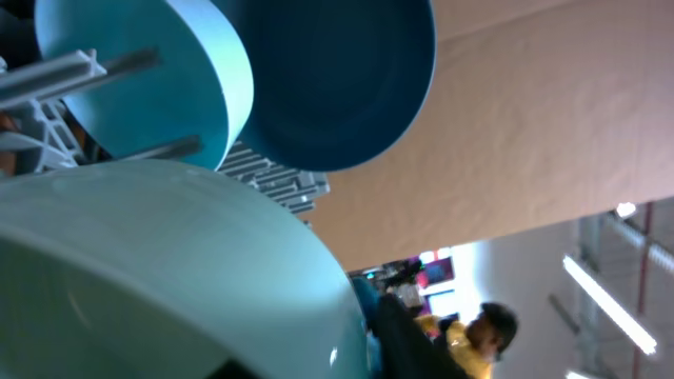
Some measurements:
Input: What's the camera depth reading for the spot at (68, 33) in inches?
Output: 7.0
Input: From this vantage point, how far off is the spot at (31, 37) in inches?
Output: 7.3
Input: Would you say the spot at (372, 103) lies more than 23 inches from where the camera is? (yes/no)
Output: no
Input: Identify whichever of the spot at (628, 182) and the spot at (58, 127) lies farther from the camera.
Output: spot at (628, 182)
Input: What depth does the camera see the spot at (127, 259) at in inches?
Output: 2.2
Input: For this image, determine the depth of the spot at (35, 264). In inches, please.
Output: 4.3
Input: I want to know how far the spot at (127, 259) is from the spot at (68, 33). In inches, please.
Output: 7.5
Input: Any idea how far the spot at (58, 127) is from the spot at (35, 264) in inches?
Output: 4.9
